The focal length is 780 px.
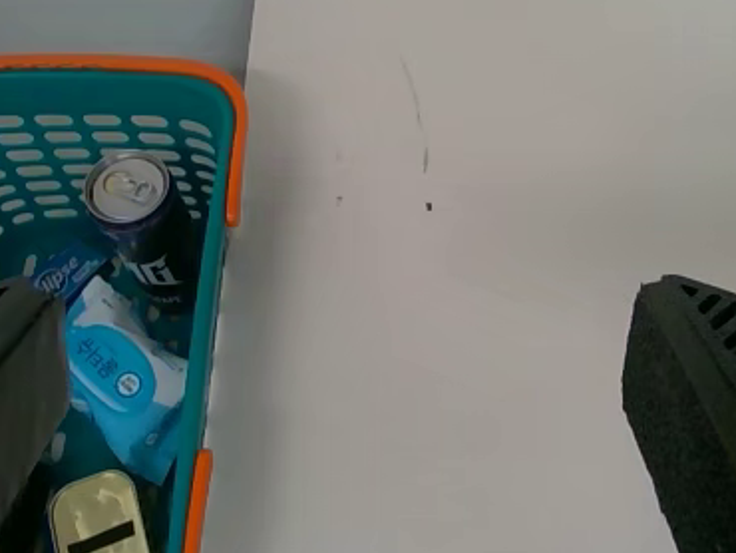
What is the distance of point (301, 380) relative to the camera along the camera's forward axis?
1.496 feet

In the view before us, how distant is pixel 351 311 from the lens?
47.2cm

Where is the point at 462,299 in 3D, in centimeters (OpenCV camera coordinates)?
(5.8, 1.3, 47.3)

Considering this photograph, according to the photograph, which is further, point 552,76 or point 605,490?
point 552,76

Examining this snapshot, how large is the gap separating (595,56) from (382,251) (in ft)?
0.711

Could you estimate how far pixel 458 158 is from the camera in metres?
0.513

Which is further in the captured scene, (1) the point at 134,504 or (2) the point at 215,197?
(1) the point at 134,504

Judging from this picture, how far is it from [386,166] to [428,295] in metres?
0.095

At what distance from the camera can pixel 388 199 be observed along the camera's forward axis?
0.502 metres

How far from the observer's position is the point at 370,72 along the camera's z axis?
21.35 inches

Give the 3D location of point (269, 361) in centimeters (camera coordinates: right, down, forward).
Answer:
(-5.7, 4.9, 46.2)

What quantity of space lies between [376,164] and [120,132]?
186 millimetres

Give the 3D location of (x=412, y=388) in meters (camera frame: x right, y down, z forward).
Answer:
(0.026, 0.064, 0.452)

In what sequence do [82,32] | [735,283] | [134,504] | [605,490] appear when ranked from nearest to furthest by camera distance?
1. [605,490]
2. [735,283]
3. [134,504]
4. [82,32]

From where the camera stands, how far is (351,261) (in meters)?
0.485

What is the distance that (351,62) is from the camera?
0.546m

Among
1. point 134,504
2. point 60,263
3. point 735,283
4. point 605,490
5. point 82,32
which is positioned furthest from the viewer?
point 82,32

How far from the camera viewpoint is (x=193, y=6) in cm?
64.1

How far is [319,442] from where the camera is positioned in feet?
1.448

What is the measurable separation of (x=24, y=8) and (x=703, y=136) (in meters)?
0.548

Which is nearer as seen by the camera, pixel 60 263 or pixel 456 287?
pixel 456 287

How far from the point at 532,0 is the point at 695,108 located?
0.144 meters

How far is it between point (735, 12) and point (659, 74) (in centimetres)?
8.8
